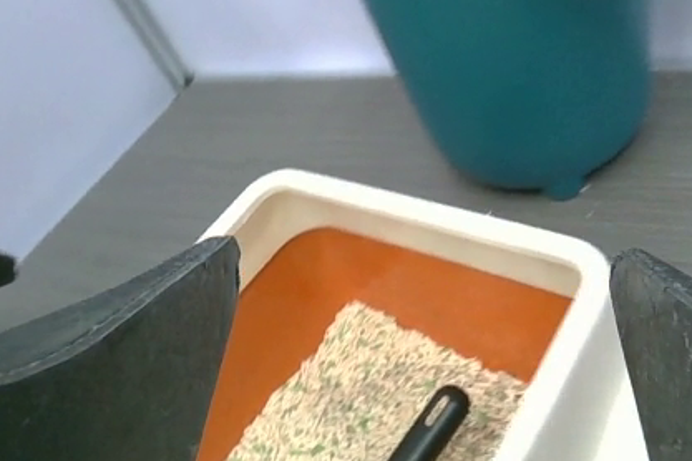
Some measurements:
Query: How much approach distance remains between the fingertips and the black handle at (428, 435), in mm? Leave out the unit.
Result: 40
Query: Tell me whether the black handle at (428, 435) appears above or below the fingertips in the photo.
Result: below
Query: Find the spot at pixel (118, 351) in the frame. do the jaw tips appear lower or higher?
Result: higher
